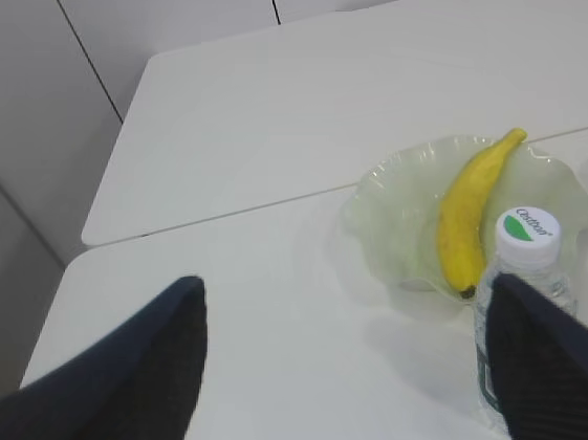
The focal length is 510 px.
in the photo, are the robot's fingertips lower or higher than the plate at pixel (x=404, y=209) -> Lower
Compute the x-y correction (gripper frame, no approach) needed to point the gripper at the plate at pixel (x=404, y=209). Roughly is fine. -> Right: 7 cm and down: 15 cm
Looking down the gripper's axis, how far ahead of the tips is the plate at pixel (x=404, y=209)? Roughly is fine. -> 39 cm
